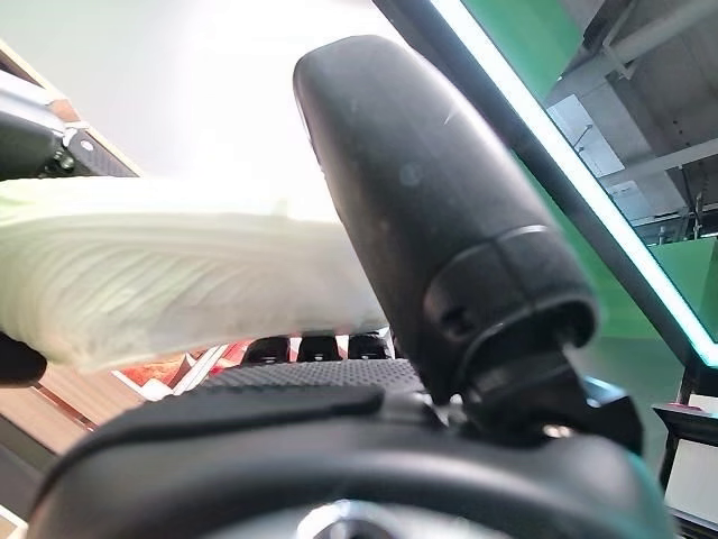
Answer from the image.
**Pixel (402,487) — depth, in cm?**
The camera is 4.9 centimeters from pixel (402,487).

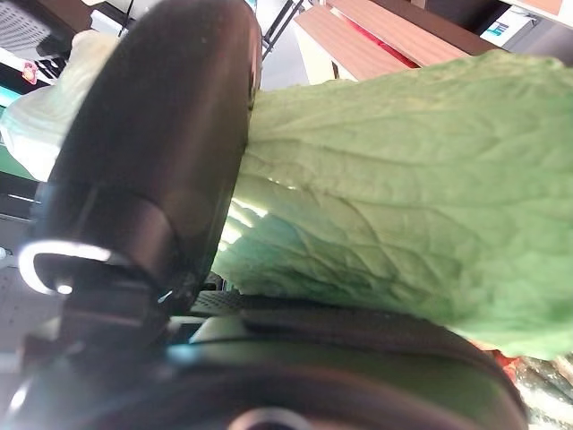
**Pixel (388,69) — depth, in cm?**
The camera is 38.0 centimeters from pixel (388,69).

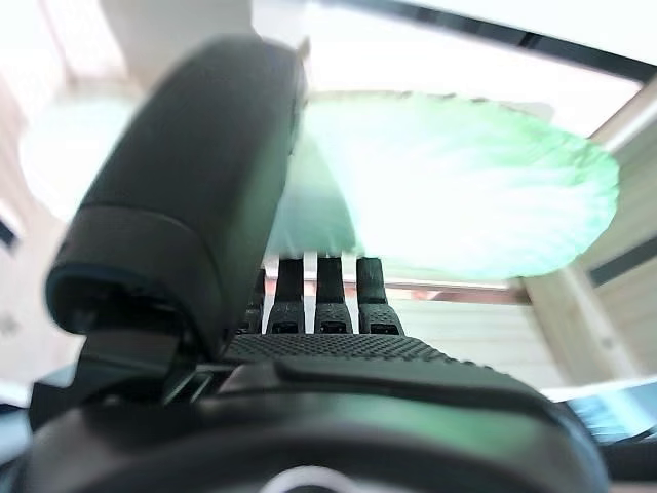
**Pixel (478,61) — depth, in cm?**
The camera is 15.6 centimeters from pixel (478,61).

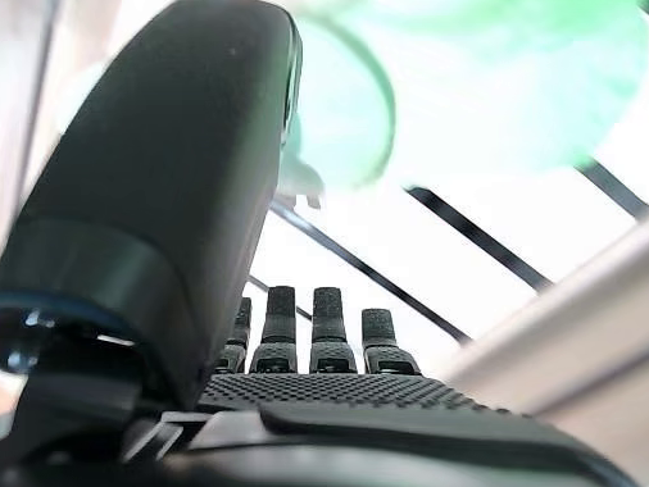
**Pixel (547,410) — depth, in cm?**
The camera is 25.7 centimeters from pixel (547,410).

